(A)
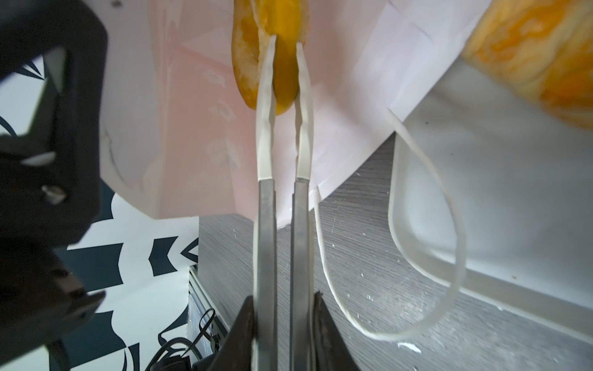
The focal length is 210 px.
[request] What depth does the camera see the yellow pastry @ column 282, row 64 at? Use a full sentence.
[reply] In camera coordinates, the yellow pastry @ column 282, row 64 has a depth of 0.121 m.
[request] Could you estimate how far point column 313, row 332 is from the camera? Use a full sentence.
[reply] The camera depth at point column 313, row 332 is 0.077 m.
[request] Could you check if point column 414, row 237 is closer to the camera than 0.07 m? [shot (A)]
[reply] no
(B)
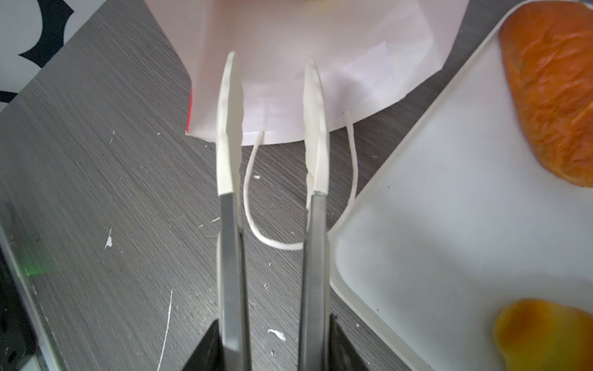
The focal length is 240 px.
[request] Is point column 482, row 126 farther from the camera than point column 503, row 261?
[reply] yes
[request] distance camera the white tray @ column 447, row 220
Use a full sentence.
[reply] The image puts the white tray @ column 447, row 220 at a depth of 0.201 m.
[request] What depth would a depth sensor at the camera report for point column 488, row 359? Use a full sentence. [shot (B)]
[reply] Along the camera's viewing axis, point column 488, row 359 is 0.172 m out.
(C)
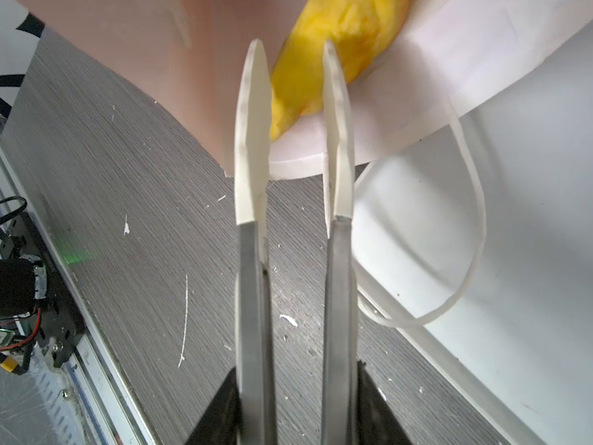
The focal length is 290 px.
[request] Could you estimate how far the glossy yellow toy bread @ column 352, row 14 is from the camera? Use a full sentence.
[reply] Relative to the camera, the glossy yellow toy bread @ column 352, row 14 sits at a depth of 0.121 m.
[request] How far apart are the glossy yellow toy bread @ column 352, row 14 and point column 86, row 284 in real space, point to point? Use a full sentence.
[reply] The distance separating the glossy yellow toy bread @ column 352, row 14 and point column 86, row 284 is roughly 0.370 m.
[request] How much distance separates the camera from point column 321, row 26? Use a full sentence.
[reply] The depth of point column 321, row 26 is 0.125 m.
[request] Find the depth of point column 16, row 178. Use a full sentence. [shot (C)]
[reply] Point column 16, row 178 has a depth from the camera of 0.411 m.
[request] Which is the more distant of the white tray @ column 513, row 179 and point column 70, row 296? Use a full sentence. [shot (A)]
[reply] Looking at the white tray @ column 513, row 179 and point column 70, row 296, the one further back is the white tray @ column 513, row 179.
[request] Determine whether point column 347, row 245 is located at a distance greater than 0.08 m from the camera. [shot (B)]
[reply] yes
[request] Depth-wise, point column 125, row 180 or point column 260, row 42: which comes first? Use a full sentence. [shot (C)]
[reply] Between point column 125, row 180 and point column 260, row 42, the one closer to the camera is point column 260, row 42.
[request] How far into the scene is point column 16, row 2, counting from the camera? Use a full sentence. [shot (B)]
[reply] Point column 16, row 2 lies at roughly 0.340 m from the camera.
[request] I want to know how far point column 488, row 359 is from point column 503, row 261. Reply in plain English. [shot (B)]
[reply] Straight-line distance, point column 488, row 359 to point column 503, row 261: 0.064 m.
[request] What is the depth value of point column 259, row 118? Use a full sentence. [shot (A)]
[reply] From the lens, point column 259, row 118 is about 0.098 m away.
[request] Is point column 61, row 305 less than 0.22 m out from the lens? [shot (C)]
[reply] no
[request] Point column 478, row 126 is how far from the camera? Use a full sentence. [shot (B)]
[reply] The estimated depth of point column 478, row 126 from the camera is 0.220 m.
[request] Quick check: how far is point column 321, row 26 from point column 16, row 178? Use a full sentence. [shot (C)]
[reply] In the real scene, point column 321, row 26 and point column 16, row 178 are separated by 0.502 m, point to point.
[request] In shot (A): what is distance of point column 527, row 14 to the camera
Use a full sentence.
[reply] Point column 527, row 14 is at a depth of 0.078 m.
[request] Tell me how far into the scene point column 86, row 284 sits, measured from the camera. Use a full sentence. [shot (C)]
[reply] In camera coordinates, point column 86, row 284 has a depth of 0.331 m.
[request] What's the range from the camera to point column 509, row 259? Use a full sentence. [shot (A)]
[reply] The distance between the lens and point column 509, row 259 is 0.112 m.
